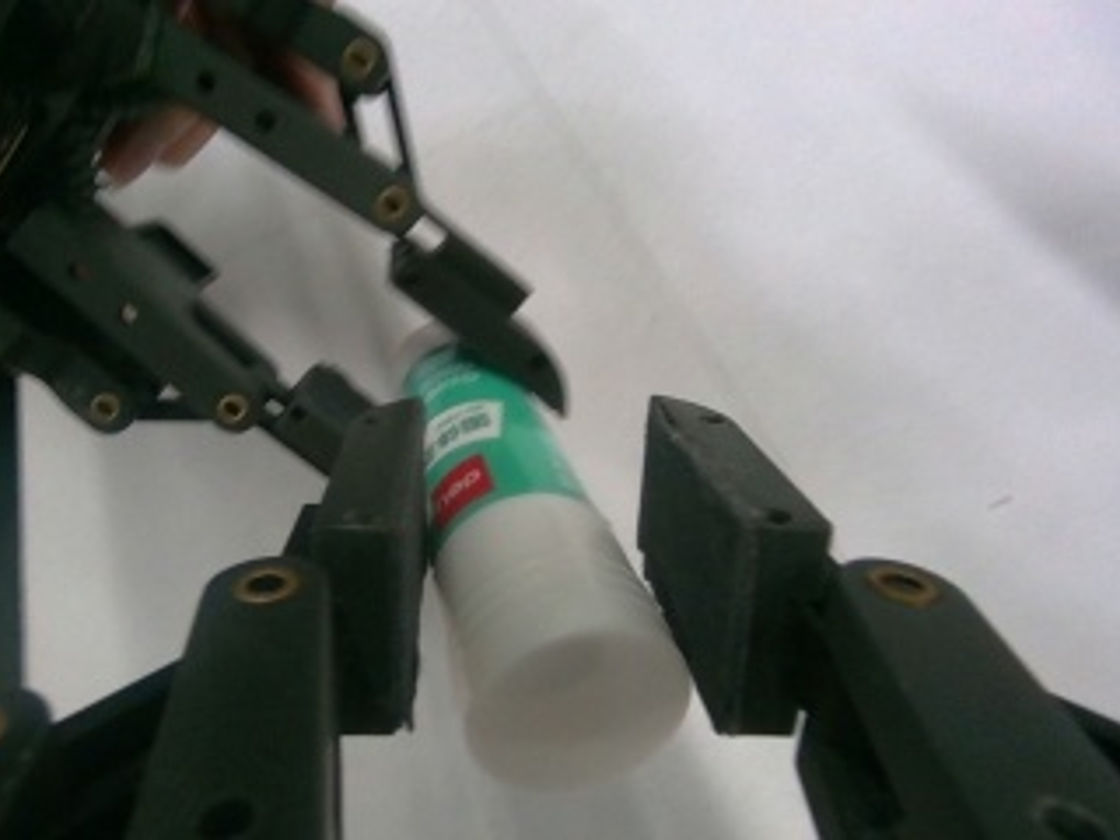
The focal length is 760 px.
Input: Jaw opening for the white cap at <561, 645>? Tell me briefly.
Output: Just about 0.021 m.
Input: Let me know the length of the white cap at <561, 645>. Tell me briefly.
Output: Best guess, 0.031 m.
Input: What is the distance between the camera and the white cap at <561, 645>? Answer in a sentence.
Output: I'd say 0.074 m.
